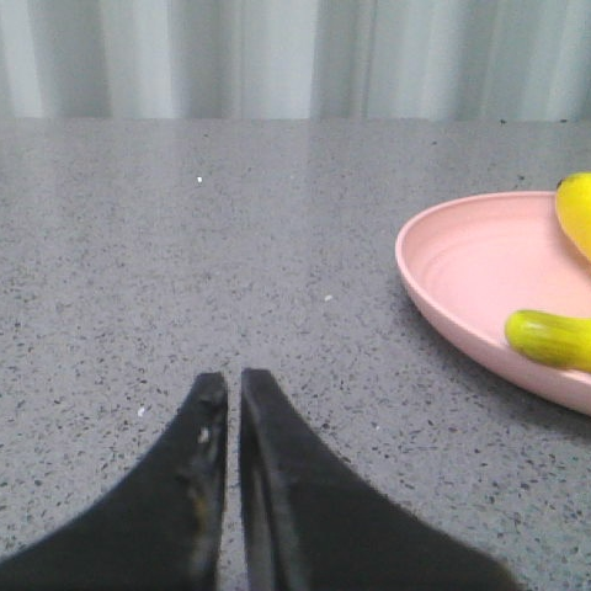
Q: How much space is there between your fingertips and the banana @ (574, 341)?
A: 0.145 meters
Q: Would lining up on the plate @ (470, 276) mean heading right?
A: yes
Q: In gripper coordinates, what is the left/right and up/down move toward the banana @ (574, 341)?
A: right by 0.116 meters / down by 0.022 meters
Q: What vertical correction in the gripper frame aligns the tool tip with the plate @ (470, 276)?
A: down by 0.043 meters
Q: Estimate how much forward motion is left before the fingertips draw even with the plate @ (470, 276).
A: 0.199 meters
